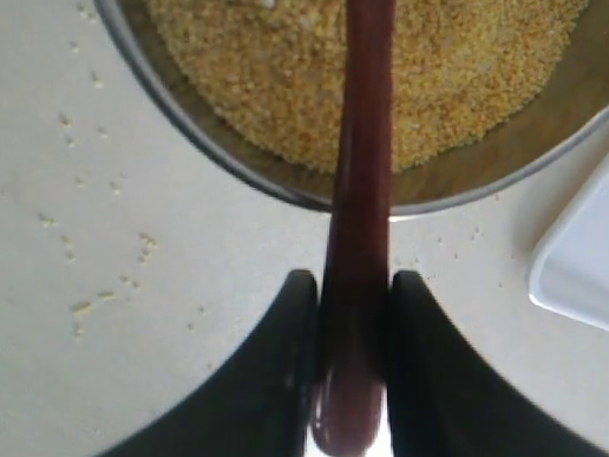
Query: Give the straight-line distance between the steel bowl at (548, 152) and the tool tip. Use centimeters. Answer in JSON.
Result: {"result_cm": 6.0}
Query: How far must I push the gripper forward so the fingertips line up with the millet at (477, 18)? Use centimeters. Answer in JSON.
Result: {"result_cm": 3.6}
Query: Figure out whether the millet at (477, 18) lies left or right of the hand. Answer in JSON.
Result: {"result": "right"}
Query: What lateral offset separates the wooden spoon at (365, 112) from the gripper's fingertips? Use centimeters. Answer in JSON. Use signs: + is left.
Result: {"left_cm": -0.2}
